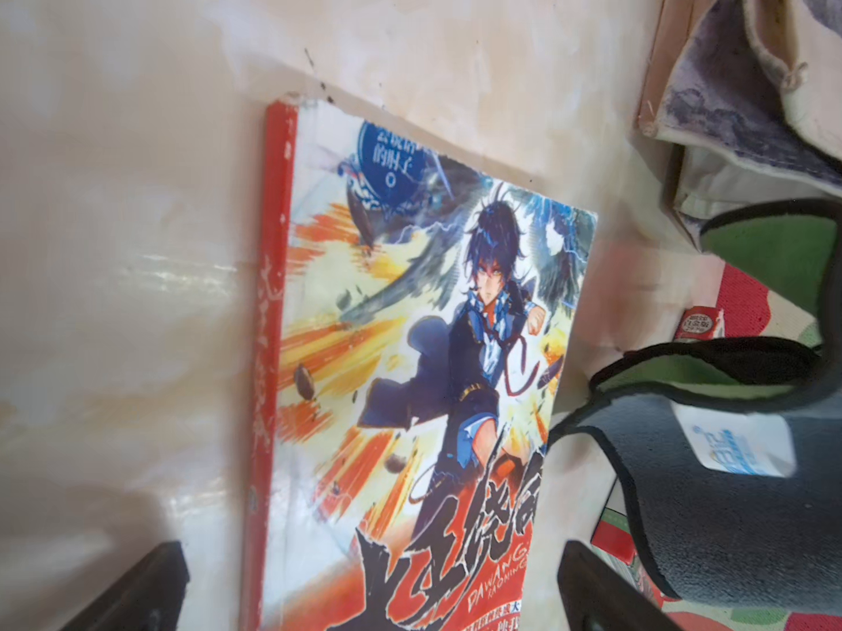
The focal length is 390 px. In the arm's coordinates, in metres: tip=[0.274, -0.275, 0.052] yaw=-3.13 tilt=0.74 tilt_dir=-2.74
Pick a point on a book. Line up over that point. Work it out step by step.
Book: pixel (424, 388)
Spot straight below the gripper: (321, 510)
Offset right in the image ≈ 0.040 m
Offset up in the image ≈ 0.028 m
Image right, in the arm's axes = (cos(yaw), sin(yaw)) = (cos(-3.13), sin(-3.13)) = (-1.000, -0.012)
Image up, in the arm's axes = (-sin(yaw), cos(yaw)) = (0.012, -1.000)
Move = offset right × image right + offset up × image up = 0.040 × (-1.000, -0.012) + 0.028 × (0.012, -1.000) = (-0.040, -0.028) m
Target = tip + move = (0.274, -0.275) + (-0.040, -0.028) = (0.234, -0.303) m
Length of the move = √((-0.040)² + (-0.028)²) = 0.049 m
Lined up before the move (within 0.02 m)? 0.049 ≥ 0.02, so no
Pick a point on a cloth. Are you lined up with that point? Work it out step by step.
Cloth: pixel (784, 478)
Spot straight below the gripper: (321, 510)
Offset right in the image ≈ 0.186 m
Offset up in the image ≈ -0.023 m (measured in the arm's xy plane; from this camera angle, the point appears above the landing spot)
Image right, in the arm's axes = (cos(yaw), sin(yaw)) = (cos(-3.13), sin(-3.13)) = (-1.000, -0.012)
Image up, in the arm's axes = (-sin(yaw), cos(yaw)) = (0.012, -1.000)
Move = offset right × image right + offset up × image up = 0.186 × (-1.000, -0.012) + (-0.023) × (0.012, -1.000) = (-0.186, 0.021) m
Target = tip + move = (0.274, -0.275) + (-0.186, 0.021) = (0.088, -0.254) m
Length of the move = √((-0.186)² + 0.021²) = 0.187 m
Lined up (within 0.02 m)? 0.187 ≥ 0.02, so no
